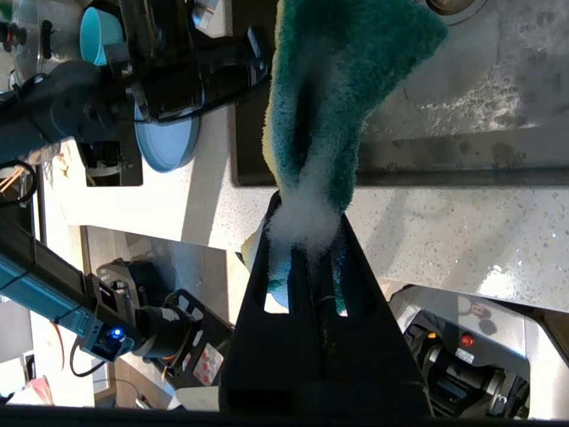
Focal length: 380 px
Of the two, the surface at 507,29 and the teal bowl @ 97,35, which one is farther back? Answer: the teal bowl @ 97,35
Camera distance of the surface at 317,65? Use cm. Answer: around 9.8 centimeters
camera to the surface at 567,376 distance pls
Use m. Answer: around 0.846 meters
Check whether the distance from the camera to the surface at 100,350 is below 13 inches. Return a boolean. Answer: false
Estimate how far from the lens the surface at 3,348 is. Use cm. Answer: around 146.2 centimeters
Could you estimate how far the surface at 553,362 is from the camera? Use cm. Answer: around 85.7 centimeters
